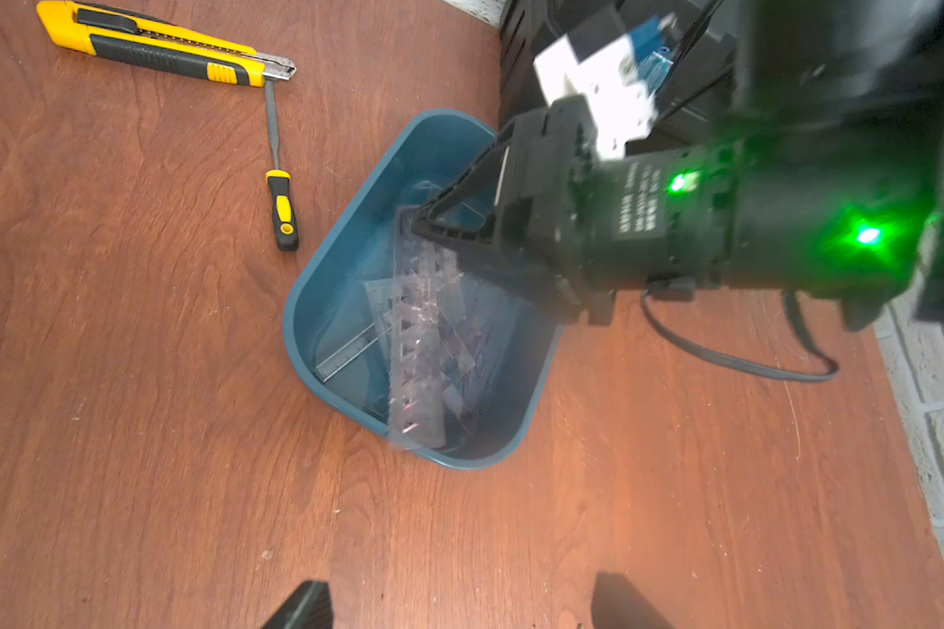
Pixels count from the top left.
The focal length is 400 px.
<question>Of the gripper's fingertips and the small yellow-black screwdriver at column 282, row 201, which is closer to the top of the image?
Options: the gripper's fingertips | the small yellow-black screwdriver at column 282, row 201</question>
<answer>the small yellow-black screwdriver at column 282, row 201</answer>
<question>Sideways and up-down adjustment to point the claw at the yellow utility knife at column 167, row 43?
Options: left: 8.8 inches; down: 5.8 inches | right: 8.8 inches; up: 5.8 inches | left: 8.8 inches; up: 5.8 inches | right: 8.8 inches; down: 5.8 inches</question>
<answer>left: 8.8 inches; up: 5.8 inches</answer>
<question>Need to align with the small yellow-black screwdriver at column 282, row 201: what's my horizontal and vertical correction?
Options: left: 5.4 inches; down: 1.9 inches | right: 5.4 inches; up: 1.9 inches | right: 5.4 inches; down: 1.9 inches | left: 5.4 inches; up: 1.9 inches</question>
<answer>left: 5.4 inches; up: 1.9 inches</answer>
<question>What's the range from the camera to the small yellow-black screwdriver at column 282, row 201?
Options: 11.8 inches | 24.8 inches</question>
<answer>11.8 inches</answer>
